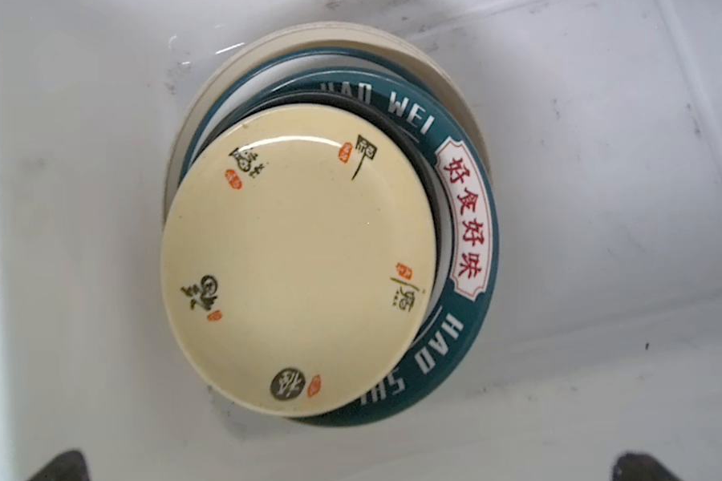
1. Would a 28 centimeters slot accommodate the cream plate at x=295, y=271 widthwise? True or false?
True.
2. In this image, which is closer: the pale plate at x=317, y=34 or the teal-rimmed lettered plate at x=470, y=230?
The teal-rimmed lettered plate.
